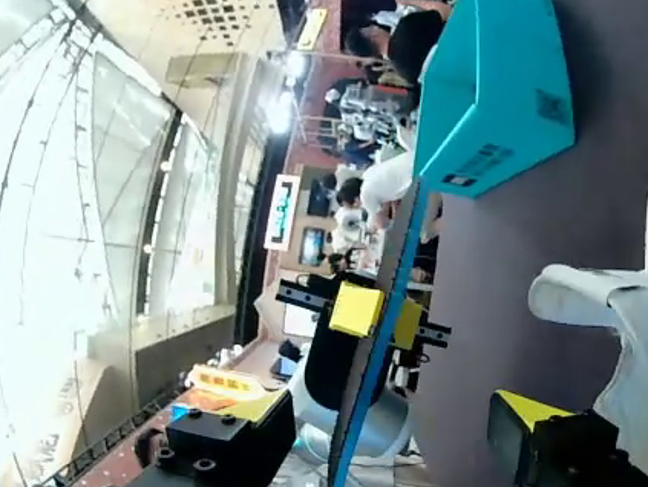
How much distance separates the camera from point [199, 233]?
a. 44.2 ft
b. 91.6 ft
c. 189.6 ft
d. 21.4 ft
d.
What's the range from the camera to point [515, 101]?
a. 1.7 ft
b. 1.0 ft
b.
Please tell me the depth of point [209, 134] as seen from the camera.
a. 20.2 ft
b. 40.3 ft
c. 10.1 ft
a.
